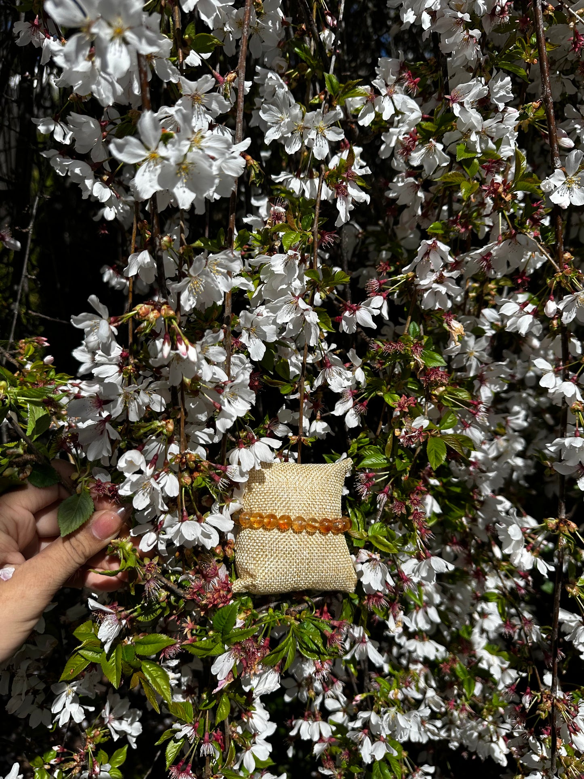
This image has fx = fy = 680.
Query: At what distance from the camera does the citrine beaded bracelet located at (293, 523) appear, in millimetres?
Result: 412 millimeters
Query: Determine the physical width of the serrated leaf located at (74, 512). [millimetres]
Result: 18 millimeters
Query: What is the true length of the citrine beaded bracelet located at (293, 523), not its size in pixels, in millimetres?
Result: 70 millimeters
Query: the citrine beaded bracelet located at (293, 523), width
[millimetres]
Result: 9 millimeters
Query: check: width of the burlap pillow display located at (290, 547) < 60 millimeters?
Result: no
